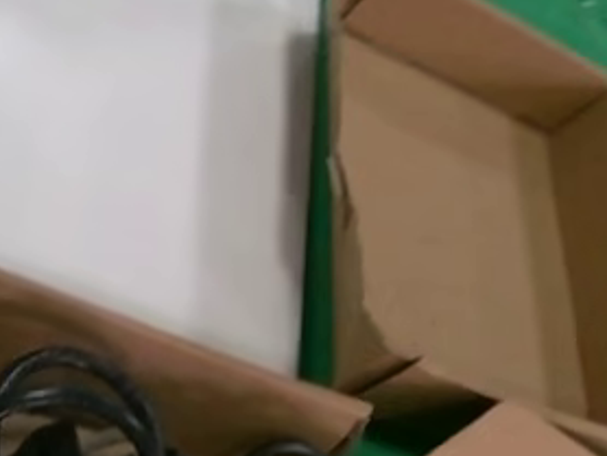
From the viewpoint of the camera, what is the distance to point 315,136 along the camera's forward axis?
472 millimetres

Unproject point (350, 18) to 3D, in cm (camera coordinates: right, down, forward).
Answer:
(2.4, -11.9, 51.4)

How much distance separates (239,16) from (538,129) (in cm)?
22.0

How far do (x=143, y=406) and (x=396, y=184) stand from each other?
244mm

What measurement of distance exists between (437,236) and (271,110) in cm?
11.4

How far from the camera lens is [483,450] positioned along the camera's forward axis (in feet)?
1.221

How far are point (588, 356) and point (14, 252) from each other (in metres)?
0.330

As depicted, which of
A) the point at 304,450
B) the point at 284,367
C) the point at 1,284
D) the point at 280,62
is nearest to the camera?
the point at 1,284

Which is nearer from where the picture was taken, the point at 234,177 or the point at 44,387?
the point at 44,387

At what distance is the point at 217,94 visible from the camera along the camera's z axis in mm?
453

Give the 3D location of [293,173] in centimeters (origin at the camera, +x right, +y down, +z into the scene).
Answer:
(-0.7, -2.8, 45.6)

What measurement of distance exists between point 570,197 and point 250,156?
0.224 meters

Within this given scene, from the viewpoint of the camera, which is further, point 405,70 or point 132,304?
point 405,70

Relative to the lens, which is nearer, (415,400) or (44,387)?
(44,387)

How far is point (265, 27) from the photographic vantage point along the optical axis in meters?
0.500

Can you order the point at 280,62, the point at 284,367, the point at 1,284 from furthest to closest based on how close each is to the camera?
1. the point at 280,62
2. the point at 284,367
3. the point at 1,284

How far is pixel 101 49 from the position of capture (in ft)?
1.392

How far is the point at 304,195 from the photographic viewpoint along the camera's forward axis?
0.453 metres

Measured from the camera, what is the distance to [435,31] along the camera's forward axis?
525mm

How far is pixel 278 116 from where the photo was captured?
0.471 metres

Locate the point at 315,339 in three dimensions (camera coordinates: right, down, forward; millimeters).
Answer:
(5, 53, 408)

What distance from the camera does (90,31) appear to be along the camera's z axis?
0.426 metres

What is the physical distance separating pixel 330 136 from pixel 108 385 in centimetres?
19.1
